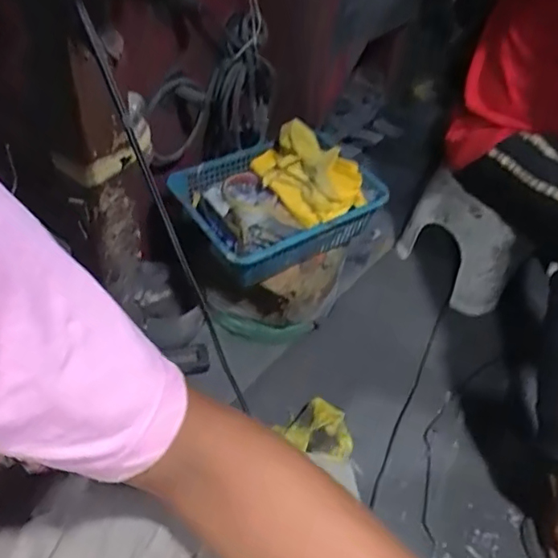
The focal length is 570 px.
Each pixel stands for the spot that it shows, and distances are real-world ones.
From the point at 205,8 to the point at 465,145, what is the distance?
47.3cm

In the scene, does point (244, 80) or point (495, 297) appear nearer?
point (244, 80)

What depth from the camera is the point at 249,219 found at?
0.939 meters

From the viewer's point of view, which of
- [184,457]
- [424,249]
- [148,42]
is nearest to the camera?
[184,457]

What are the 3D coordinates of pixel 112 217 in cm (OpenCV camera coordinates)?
(-15.4, -5.7, 52.5)

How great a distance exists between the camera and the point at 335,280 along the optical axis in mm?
1037

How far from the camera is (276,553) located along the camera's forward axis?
0.326 meters

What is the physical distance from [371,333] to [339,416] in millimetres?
192

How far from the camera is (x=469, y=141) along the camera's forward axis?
0.944 metres

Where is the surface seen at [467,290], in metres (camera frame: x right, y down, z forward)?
(0.364, 0.023, 1.102)

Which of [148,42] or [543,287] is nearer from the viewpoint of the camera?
[148,42]

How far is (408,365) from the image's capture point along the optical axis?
99.7cm

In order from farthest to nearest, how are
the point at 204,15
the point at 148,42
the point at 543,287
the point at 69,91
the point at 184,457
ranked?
the point at 543,287
the point at 204,15
the point at 148,42
the point at 69,91
the point at 184,457

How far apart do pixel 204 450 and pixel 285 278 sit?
57.0 cm

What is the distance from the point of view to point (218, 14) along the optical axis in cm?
90.4

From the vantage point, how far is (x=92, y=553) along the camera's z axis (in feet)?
1.243

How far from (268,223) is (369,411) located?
0.356 metres

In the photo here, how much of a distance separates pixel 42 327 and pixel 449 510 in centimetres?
76.5

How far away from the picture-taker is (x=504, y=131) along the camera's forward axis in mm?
867

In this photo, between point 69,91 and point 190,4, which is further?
point 190,4

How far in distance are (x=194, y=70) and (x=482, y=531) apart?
83.0cm

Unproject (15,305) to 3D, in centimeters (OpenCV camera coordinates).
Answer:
(-11.2, 1.1, 24.3)

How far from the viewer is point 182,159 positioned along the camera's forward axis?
1.019 meters
